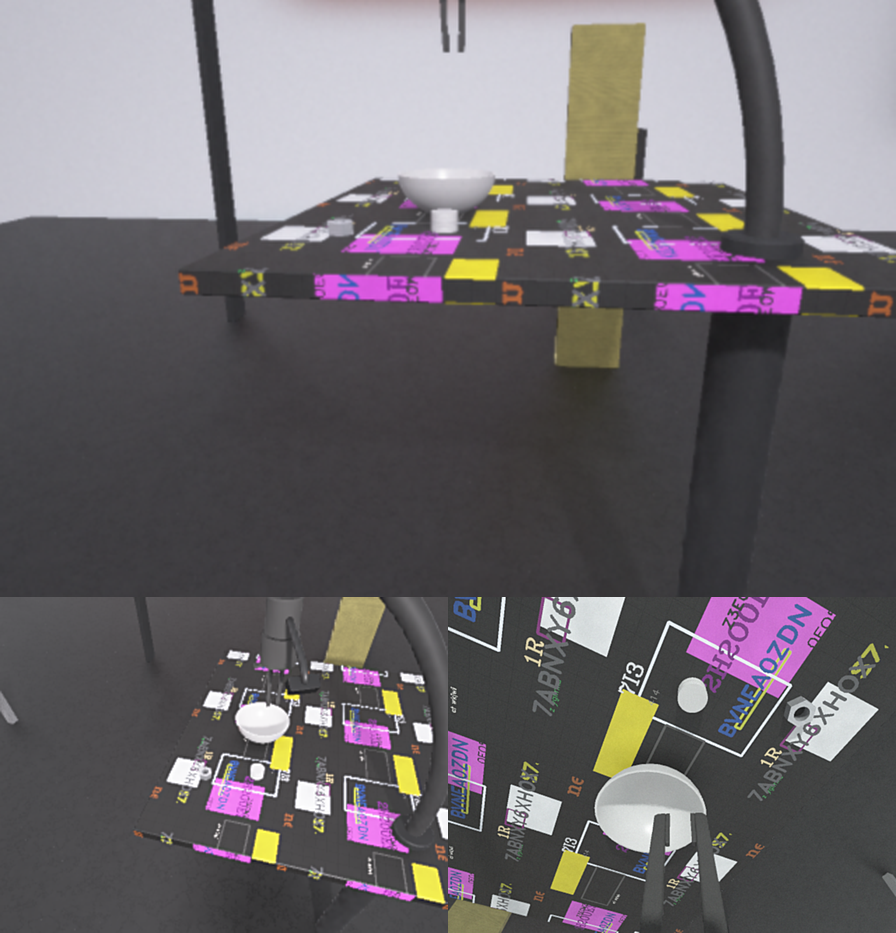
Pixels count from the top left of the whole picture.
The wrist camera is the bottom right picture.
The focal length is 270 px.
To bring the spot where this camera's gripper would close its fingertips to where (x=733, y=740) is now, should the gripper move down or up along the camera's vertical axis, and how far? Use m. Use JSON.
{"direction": "up", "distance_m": 0.065}

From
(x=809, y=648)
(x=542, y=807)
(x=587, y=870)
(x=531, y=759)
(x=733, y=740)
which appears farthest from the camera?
(x=587, y=870)

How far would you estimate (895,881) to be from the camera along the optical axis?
172.0 cm

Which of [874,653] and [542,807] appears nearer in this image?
[874,653]

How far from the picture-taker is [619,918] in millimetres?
665

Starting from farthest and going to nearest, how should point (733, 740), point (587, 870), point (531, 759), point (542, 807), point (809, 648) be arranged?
point (587, 870) > point (542, 807) > point (531, 759) > point (733, 740) > point (809, 648)

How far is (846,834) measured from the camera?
159.7 centimetres

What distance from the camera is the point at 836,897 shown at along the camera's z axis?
76.00 inches

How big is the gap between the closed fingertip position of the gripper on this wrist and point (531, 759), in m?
0.35

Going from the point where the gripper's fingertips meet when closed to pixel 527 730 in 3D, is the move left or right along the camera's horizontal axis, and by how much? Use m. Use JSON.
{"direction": "left", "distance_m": 0.216}

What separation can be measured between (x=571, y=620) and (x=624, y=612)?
0.209 feet

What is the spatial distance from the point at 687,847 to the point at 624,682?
0.33m

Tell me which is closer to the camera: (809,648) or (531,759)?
(809,648)

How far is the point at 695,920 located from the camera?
2.15 metres

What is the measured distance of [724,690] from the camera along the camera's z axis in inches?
13.97

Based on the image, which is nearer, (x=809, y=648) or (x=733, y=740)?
(x=809, y=648)

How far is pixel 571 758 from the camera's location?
419mm

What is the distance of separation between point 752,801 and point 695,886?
10.07 inches

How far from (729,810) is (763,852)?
1409mm

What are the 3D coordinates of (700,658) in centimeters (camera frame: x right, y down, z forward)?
(3.6, -13.2, 33.4)

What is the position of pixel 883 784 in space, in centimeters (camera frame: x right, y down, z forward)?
(109.2, 9.9, 139.6)

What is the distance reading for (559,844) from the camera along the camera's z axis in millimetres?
526

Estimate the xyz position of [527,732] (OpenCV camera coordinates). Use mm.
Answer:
(-212, -48, 397)

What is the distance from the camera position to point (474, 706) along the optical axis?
1.240 feet

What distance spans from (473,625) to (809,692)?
423mm

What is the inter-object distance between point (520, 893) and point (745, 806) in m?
0.55

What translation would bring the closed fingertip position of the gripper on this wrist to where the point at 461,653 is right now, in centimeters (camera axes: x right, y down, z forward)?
(-26.9, -17.0, 18.1)
